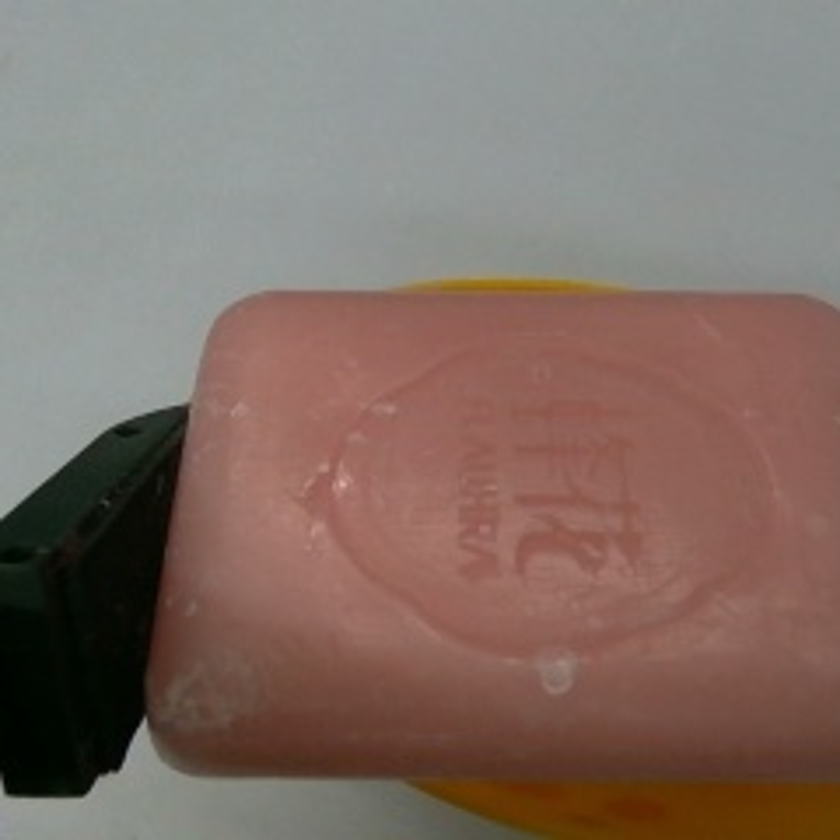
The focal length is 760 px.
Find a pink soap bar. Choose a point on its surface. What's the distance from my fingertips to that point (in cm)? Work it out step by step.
Where the fingertips would meet: pixel (513, 478), depth ~ 11.2 cm
Pink soap bar: pixel (544, 551), depth ~ 7.3 cm
Ahead = object depth - fingertip depth = 7.3 - 11.2 = -3.9 cm
Right of the fingertips ~ 0.0 cm
Down from the fingertips ~ 0.4 cm
Straight-line distance = sqrt(ahead**2 + right**2 + down**2) = sqrt((-3.9)**2 + 0.0**2 + 0.4**2) = 3.9 cm
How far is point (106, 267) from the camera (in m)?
0.21
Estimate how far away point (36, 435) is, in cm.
19.2
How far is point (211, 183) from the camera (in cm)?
21.1
